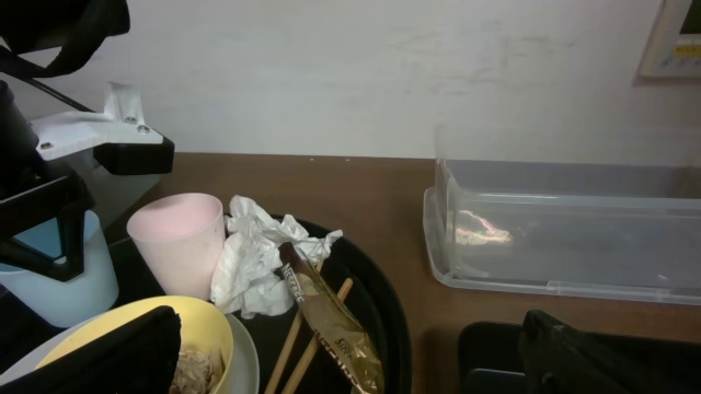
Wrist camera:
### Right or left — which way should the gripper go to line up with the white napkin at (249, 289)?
left

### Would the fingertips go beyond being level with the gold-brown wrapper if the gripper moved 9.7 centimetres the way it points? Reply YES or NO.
NO

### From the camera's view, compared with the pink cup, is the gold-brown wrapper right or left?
right

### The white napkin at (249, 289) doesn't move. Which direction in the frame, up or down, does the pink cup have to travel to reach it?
down

